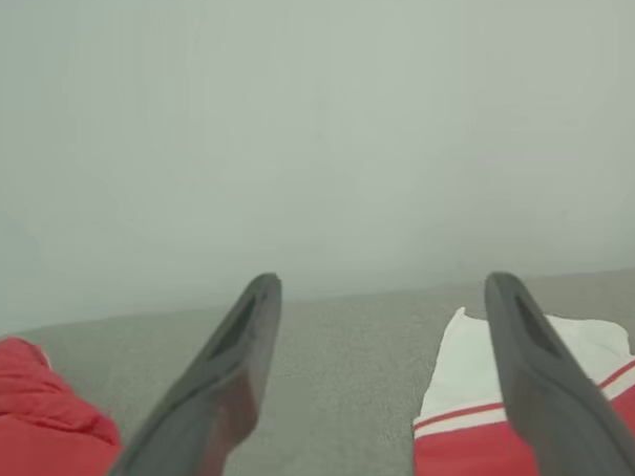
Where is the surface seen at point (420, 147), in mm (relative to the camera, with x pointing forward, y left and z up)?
(526, -108, 95)

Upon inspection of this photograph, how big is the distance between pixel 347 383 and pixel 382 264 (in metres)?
0.272

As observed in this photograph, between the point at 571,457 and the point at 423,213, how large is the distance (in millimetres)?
500

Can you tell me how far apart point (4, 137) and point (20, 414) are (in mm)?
330

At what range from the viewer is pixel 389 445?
10.44 inches

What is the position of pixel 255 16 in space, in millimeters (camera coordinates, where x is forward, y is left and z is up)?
(479, 54, 200)

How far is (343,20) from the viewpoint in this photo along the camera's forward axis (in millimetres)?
481

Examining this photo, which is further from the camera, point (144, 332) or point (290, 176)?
point (290, 176)

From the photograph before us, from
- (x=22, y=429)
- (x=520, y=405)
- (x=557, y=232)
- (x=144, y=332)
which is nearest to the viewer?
(x=520, y=405)

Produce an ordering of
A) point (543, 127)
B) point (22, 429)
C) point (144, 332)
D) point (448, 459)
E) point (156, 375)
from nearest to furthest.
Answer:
point (448, 459), point (22, 429), point (156, 375), point (144, 332), point (543, 127)

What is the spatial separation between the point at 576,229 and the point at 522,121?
15.2cm

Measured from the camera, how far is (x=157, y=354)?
1.222 ft

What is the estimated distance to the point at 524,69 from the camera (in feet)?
1.637

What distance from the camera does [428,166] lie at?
53.3 centimetres

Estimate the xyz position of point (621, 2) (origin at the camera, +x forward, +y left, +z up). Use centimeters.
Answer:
(47.7, -29.9, 23.4)

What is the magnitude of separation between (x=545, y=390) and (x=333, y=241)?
0.490m

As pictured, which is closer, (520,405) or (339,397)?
(520,405)

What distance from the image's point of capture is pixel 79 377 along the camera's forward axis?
1.167 feet

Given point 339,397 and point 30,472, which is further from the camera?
point 339,397

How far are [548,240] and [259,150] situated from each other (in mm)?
344

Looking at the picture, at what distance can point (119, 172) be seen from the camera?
1.732 ft

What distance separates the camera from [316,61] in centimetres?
49.3

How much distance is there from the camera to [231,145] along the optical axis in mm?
520
